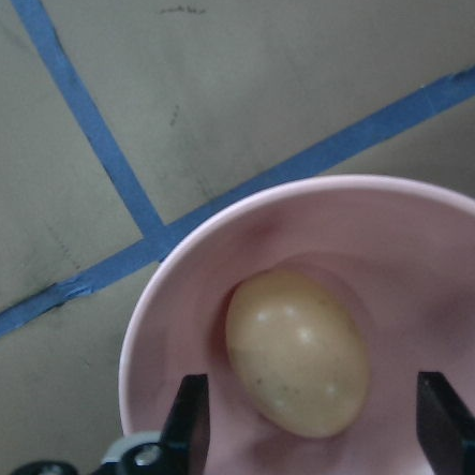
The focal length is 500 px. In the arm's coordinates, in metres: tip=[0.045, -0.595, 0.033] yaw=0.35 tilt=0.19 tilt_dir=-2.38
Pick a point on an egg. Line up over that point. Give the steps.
Egg: pixel (296, 349)
Spot straight below the gripper: (310, 397)
Offset right in the image ≈ -0.004 m
Offset up in the image ≈ 0.018 m
Image right, in the arm's axes = (cos(yaw), sin(yaw)) = (cos(0.35), sin(0.35)) = (0.939, 0.343)
Image up, in the arm's axes = (-sin(yaw), cos(yaw)) = (-0.343, 0.939)
Move = offset right × image right + offset up × image up = -0.004 × (0.939, 0.343) + 0.018 × (-0.343, 0.939) = (-0.010, 0.016) m
New position = tip + move = (0.045, -0.595) + (-0.010, 0.016) = (0.035, -0.579) m
Distance to move = √((-0.010)² + 0.016²) = 0.019 m
Lined up before the move (within 0.02 m)? 0.019 < 0.02, so yes
